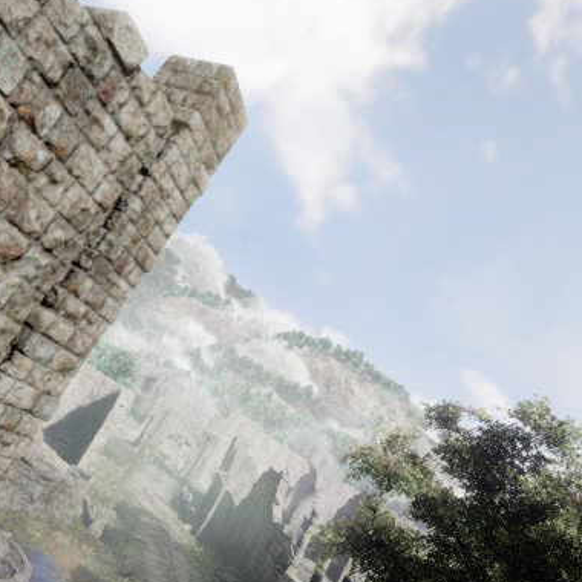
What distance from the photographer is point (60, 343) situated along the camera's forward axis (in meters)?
6.51

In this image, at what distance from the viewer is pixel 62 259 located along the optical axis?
6.29 meters

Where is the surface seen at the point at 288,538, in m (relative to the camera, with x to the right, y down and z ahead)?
(-0.44, 13.78, 28.86)

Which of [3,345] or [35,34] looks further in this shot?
[3,345]

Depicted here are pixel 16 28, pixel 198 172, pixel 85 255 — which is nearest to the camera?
pixel 16 28

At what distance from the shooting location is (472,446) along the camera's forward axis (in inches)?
787

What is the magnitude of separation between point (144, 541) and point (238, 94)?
25.6m

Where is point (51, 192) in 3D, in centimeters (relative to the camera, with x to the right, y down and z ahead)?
(-301, -124, 566)

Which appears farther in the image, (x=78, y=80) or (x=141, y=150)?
(x=141, y=150)

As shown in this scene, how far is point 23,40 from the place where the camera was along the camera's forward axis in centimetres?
456

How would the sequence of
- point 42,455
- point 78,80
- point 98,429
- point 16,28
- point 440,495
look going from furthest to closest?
1. point 98,429
2. point 42,455
3. point 440,495
4. point 78,80
5. point 16,28

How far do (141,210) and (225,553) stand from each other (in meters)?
34.1

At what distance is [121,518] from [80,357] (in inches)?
992

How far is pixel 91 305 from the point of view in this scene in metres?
6.82

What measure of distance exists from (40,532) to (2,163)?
1971 cm

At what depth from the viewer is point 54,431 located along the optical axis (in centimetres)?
3695

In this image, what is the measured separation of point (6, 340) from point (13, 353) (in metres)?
0.19

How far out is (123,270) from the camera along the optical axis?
7.16m

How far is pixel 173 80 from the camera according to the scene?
7.61 metres

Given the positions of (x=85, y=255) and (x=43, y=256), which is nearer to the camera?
(x=43, y=256)

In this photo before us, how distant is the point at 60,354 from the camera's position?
6.65 meters

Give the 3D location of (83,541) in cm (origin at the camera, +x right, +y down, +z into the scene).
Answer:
(-938, 1110, 2138)

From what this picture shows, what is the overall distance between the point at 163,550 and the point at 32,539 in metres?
10.3
